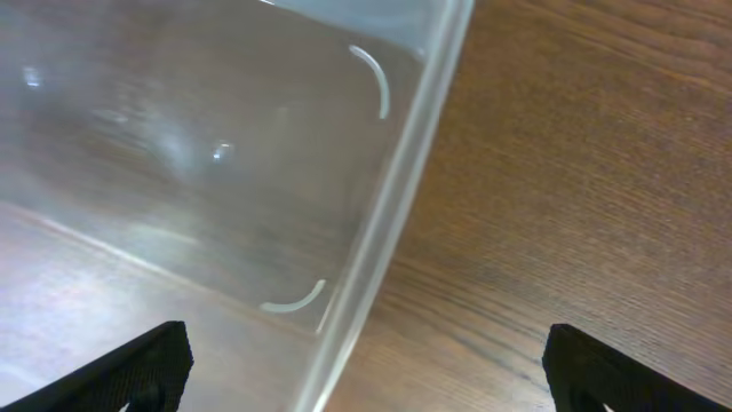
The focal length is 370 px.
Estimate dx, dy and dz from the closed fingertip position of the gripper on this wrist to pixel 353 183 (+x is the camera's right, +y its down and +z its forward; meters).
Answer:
(-0.004, -0.046, 0.100)

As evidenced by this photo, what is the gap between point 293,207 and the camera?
200 mm

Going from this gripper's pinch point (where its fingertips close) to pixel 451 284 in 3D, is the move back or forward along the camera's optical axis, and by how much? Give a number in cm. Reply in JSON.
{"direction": "forward", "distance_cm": 9.9}

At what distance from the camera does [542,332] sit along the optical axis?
0.624ft

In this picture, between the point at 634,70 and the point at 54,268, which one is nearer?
the point at 634,70

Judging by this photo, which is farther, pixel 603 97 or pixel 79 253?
pixel 79 253

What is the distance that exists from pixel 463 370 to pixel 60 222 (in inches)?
9.81

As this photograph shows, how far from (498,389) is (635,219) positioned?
0.111 metres

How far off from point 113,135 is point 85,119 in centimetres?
2.0

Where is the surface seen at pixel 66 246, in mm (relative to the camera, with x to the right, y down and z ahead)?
(-178, 25, 221)

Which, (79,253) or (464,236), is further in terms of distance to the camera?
(79,253)

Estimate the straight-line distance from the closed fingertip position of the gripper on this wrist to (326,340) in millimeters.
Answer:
120

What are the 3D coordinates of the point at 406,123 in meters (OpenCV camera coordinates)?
(0.022, -0.041, 0.189)

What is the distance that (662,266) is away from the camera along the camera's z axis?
180 mm

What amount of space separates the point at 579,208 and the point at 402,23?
0.416 ft

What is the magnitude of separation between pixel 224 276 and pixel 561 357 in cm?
17.5

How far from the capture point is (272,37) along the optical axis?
0.192m

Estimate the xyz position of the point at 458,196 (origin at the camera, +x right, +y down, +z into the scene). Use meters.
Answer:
(0.049, -0.004, 0.189)

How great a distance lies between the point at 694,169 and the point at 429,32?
0.142m

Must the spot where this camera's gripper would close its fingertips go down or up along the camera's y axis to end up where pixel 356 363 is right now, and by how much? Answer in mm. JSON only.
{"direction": "down", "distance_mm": 53}

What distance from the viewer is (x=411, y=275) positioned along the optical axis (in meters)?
0.196

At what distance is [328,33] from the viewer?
0.616ft

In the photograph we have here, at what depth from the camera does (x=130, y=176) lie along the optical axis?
0.211 meters

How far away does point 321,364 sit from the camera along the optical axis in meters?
0.208

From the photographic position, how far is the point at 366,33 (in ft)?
0.610
